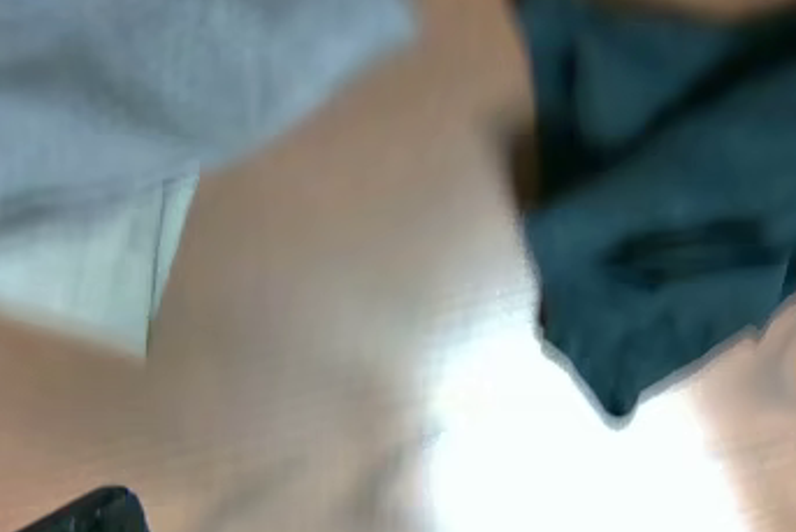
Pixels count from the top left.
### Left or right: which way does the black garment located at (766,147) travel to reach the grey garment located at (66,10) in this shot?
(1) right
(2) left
(2) left

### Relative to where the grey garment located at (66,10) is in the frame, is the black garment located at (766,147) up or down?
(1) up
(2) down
(2) down

